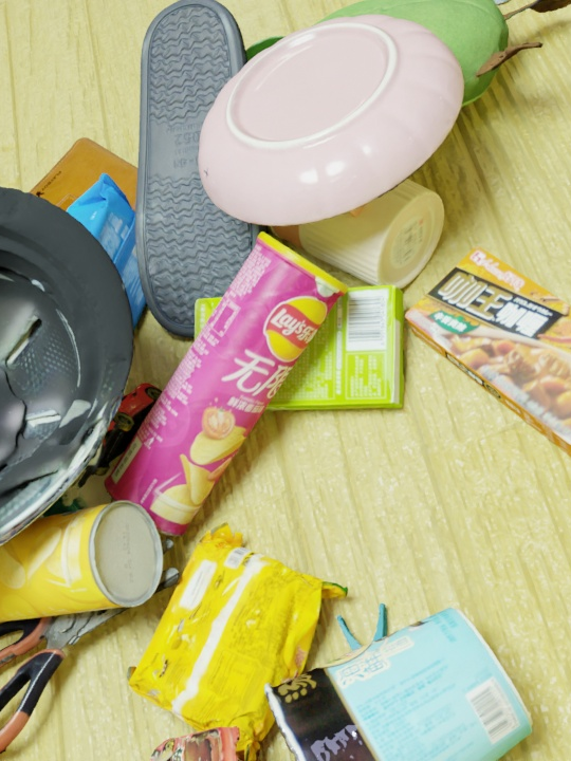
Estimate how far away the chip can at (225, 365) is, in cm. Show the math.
Opposite edges: (304, 257), (141, 504)
Physical span across the view ≈ 20.6 cm
Span in the image = sqrt((304 - 141)^2 + (504 - 257)^2) = 296 px
Focal length ≈ 970 px
Depth = focal length * physical span / span in the image = 970 * 20.6 / 296 = 67.5 cm
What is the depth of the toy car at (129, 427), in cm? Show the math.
Opposite edges: (150, 383), (97, 470)
Physical span across the view ≈ 7.5 cm
Span in the image = sqrt((150 - 97)^2 + (470 - 383)^2) = 102 px
Depth = focal length * physical span / span in the image = 970 * 7.5 / 102 = 71.3 cm
